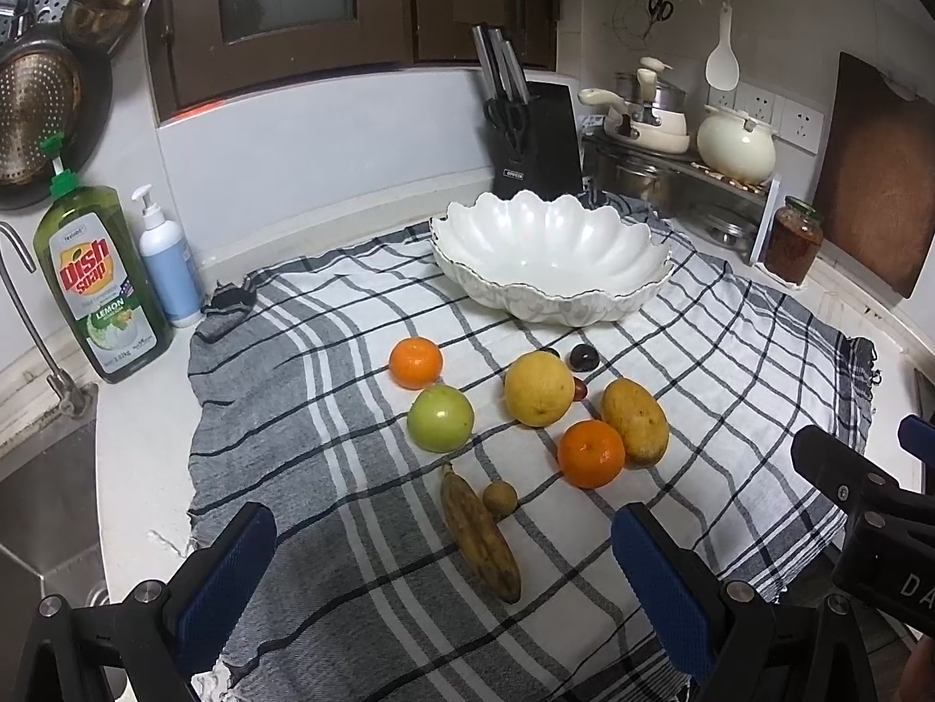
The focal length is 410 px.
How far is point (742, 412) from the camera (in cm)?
32.1
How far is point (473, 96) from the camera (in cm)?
55.6
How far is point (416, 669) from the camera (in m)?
0.195
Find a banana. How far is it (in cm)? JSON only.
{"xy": [468, 518], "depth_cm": 23.8}
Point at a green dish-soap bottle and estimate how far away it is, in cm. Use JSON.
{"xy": [121, 319], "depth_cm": 34.3}
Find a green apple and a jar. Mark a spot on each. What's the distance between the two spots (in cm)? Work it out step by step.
Green apple: at (442, 415), depth ≈ 28.2 cm
Jar: at (782, 256), depth ≈ 50.2 cm
Offset across the image ≈ 63.9 cm
Depth offset = 50.2 - 28.2 = 22.0 cm
Straight-line distance = √(offset across the image² + depth offset²) = √(63.9² + 22.0²) = 67.6 cm
